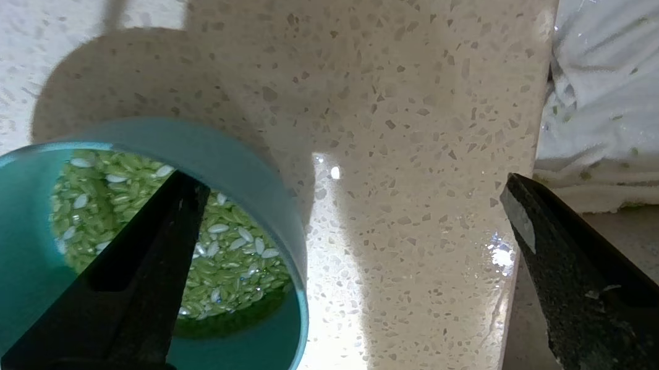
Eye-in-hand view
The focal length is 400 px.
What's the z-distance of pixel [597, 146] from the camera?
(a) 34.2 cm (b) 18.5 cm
a
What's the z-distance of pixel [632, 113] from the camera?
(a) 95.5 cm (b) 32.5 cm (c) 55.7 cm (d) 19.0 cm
b
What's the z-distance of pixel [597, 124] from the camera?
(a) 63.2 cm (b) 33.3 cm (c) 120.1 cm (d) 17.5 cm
b
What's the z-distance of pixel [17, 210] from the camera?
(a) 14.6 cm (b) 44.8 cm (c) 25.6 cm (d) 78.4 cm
a
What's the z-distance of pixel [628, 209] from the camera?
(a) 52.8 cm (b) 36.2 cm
b
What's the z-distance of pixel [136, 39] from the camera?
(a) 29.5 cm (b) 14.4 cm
b
